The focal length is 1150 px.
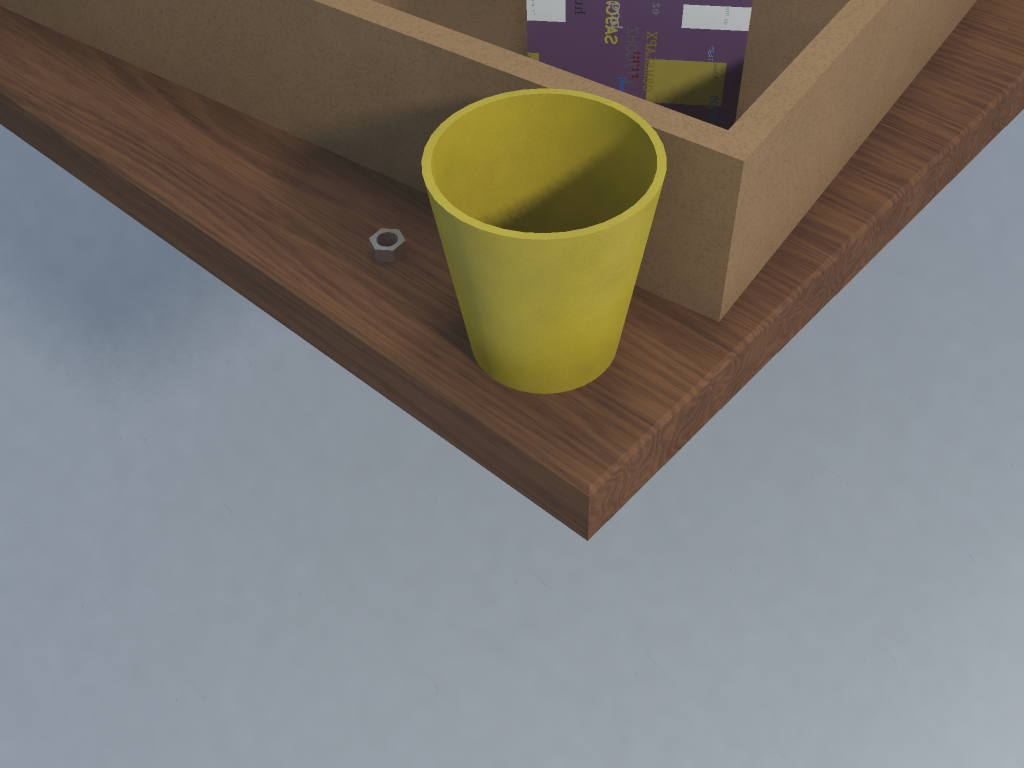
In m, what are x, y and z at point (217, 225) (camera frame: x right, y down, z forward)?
(-0.123, -0.066, 0.480)

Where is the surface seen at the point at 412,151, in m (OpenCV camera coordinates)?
(-0.041, -0.097, 0.478)

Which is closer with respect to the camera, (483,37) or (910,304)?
(483,37)

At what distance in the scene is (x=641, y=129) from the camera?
380 mm

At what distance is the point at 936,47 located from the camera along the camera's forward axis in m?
0.550

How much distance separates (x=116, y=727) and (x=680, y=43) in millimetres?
907

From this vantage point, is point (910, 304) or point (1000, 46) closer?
point (1000, 46)

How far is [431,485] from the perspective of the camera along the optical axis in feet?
4.198

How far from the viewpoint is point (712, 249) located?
413 millimetres

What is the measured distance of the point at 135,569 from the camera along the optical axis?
1.215m

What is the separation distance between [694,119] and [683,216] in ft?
0.114

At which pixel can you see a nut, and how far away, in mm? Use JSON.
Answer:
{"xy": [388, 239], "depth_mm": 467}

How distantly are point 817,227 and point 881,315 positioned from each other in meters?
1.027

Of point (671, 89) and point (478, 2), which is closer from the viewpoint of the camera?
point (671, 89)

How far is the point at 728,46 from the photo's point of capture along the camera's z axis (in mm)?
452

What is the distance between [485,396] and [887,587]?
0.885m

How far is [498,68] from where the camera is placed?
0.419 meters

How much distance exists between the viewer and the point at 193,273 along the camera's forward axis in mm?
1522
